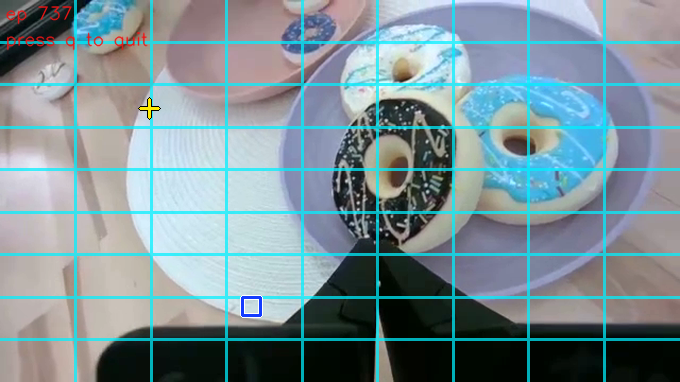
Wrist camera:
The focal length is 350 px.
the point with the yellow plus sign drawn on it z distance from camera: 32.0 cm.
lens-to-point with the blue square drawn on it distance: 20.1 cm.
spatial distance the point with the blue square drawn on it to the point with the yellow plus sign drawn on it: 22.6 cm.
